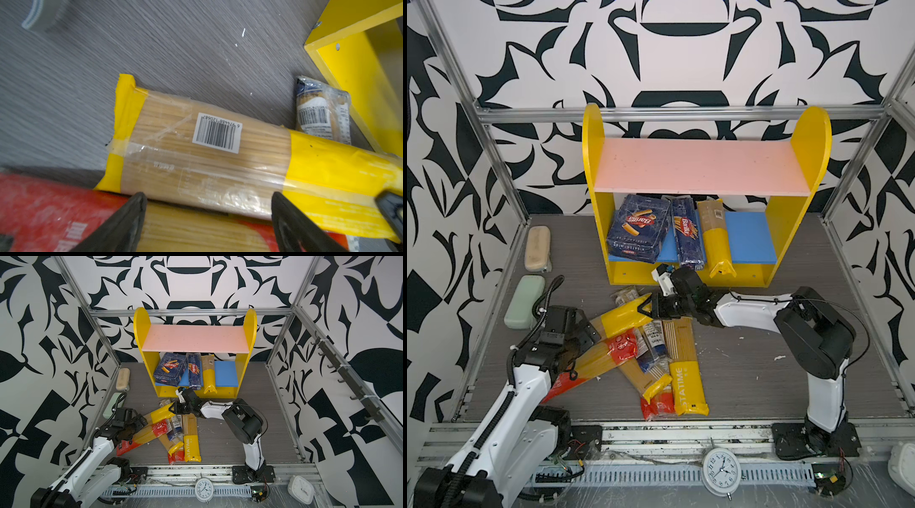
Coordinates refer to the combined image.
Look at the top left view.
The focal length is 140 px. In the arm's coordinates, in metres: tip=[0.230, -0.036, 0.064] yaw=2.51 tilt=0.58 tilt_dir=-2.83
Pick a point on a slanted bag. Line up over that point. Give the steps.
Slanted bag: at (206, 148)
Where the gripper would land: (197, 189)
Error right in the picture ~ 0.008 m
Error up in the picture ~ 0.030 m
Picture right, in the arm's axes = (cos(yaw), sin(yaw)) = (cos(2.51), sin(2.51)) = (-0.807, 0.590)
Picture up, in the arm's axes = (-sin(yaw), cos(yaw)) = (-0.590, -0.807)
Move = error right * picture right + error up * picture up = 0.008 * (-0.807, 0.590) + 0.030 * (-0.590, -0.807) = (-0.024, -0.019) m
New position = tip + move = (0.230, -0.036) + (-0.024, -0.019) = (0.206, -0.055) m
Distance to move = sqrt((-0.024)**2 + (-0.019)**2) = 0.031 m
Lined up to begin with (within 0.02 m)? 0.031 >= 0.02, so no
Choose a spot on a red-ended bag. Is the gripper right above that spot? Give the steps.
Red-ended bag: at (43, 206)
Where the gripper would land: (197, 189)
Error right in the picture ~ -0.099 m
Error up in the picture ~ 0.000 m
Picture right, in the arm's axes = (cos(yaw), sin(yaw)) = (cos(2.51), sin(2.51)) = (-0.807, 0.590)
Picture up, in the arm's axes = (-sin(yaw), cos(yaw)) = (-0.590, -0.807)
Move = error right * picture right + error up * picture up = -0.099 * (-0.807, 0.590) + 0.000 * (-0.590, -0.807) = (0.080, -0.058) m
New position = tip + move = (0.230, -0.036) + (0.080, -0.058) = (0.310, -0.094) m
Distance to move = sqrt(0.080**2 + (-0.058)**2) = 0.099 m
Lined up (within 0.02 m)? 0.099 >= 0.02, so no
